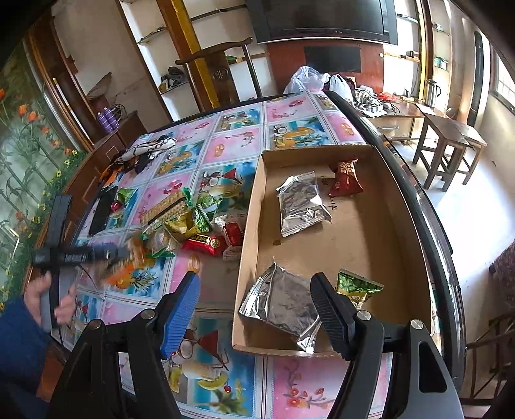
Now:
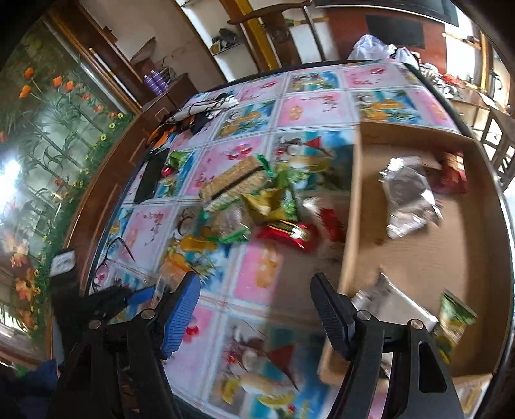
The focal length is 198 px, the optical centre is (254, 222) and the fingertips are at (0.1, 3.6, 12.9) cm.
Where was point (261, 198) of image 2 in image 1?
[178, 221]
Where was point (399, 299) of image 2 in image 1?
[287, 279]
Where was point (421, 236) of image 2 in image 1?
[316, 232]
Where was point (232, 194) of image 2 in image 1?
[162, 219]
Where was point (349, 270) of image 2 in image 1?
[245, 265]
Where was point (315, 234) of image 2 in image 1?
[223, 242]
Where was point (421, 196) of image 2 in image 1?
[310, 201]
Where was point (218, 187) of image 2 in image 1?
[153, 215]
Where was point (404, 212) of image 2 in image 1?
[294, 216]
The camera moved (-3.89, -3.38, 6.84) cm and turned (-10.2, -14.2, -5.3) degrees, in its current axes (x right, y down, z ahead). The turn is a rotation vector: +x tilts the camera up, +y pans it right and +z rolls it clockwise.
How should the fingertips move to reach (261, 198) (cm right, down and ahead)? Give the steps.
In image 1: (178, 221)
Lens distortion: too large to triangulate
Estimated depth: about 22.0 cm
Right of the camera = (x - centre x) * depth / focal length = (261 - 254) * 22.0 / 198 = 0.8 cm
Down from the camera = (y - centre y) * depth / focal length = (198 - 222) * 22.0 / 198 = -2.7 cm
Offset = (right, down, depth) - fingertips = (0.8, -2.7, 22.0) - (0.1, 3.6, 12.9) = (0.7, -6.3, 9.1) cm
If I closed now, would that point be between the fingertips? no
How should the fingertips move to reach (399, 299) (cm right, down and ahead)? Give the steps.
In image 1: (287, 279)
Lens distortion: too large to triangulate
Estimated depth: about 12.4 cm
Right of the camera: about 12.2 cm
Down from the camera: about 6.5 cm
Offset = (right, down, depth) - fingertips = (12.2, 6.5, 12.4) - (0.1, 3.6, 12.9) = (12.1, 2.9, -0.5) cm
If I closed now, would that point be between the fingertips? no
